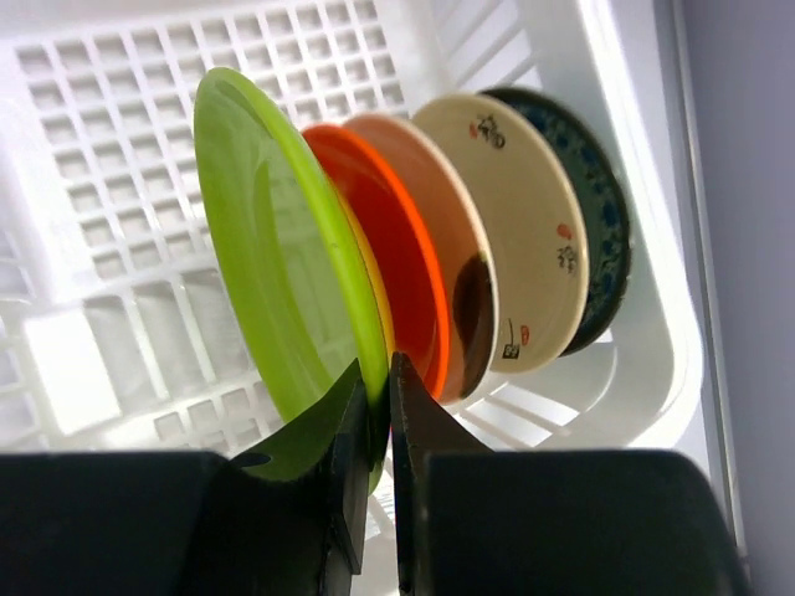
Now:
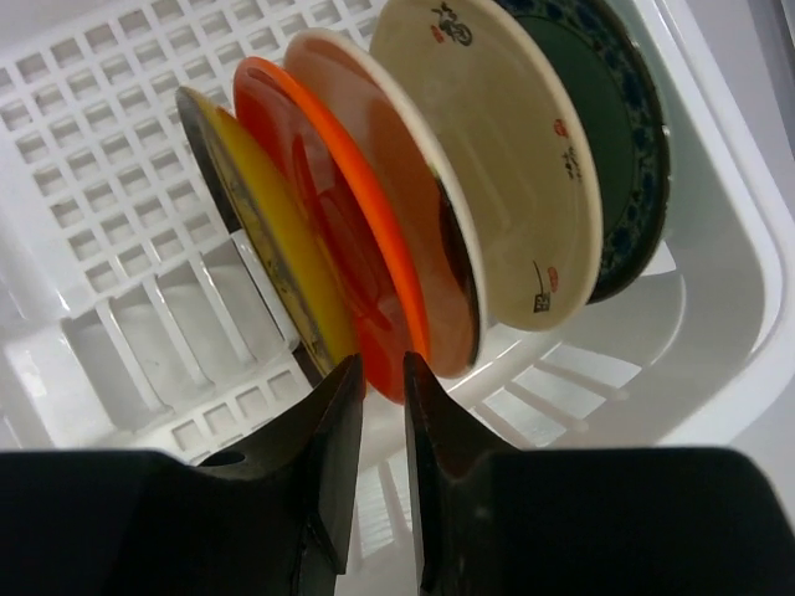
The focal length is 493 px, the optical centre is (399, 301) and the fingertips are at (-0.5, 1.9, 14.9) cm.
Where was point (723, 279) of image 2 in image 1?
[646, 355]
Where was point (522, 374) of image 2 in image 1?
[475, 404]
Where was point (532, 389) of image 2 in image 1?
[485, 418]
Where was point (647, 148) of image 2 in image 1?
[612, 255]
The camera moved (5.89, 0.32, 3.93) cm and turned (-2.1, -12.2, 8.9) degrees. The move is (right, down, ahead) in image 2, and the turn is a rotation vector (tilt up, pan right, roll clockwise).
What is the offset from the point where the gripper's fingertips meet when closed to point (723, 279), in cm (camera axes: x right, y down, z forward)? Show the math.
In image 1: (646, 355)
Lens distortion: small
Without the rotation = (646, 355) rotated by (2.1, 12.2, -8.9) degrees = (800, 290)
Shift in x = 800 - 723 = 77 px
Pixels from centre = 800 - 399 = 401 px
Depth = (focal length * move right - pixels from centre * move ahead) / shift = (493 * 5.89 - 401 * 3.93) / 77 = (2903.77 - 1575.93) / 77 = 1327.84 / 77 = 17.2 cm
Right of the camera ≈ 11.5 cm
Down from the camera ≈ -0.8 cm
Offset = (right, down, depth) - fingertips = (11.5, -0.8, 17.2) - (-0.5, 1.9, 14.9) = (12.0, -2.7, 2.3) cm
Between the fingers? no
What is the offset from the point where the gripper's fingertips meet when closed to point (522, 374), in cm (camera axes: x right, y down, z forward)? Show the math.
In image 1: (475, 404)
Lens distortion: small
Without the rotation = (475, 404) rotated by (2.1, 12.2, -8.9) degrees = (601, 369)
Shift in x = 601 - 522 = 79 px
Pixels from centre = 601 - 399 = 202 px
Depth = (focal length * move right - pixels from centre * move ahead) / shift = (493 * 5.89 - 202 * 3.93) / 79 = (2903.77 - 793.86) / 79 = 2109.91 / 79 = 26.7 cm
Right of the camera = (x - centre x) * depth / focal length = (522 - 399) * 26.7 / 493 = 6.7 cm
Down from the camera = (y - centre y) * depth / focal length = (374 - 301) * 26.7 / 493 = 4.0 cm
Offset = (right, down, depth) - fingertips = (6.7, 4.0, 26.7) - (-0.5, 1.9, 14.9) = (7.2, 2.1, 11.8) cm
Between the fingers? no
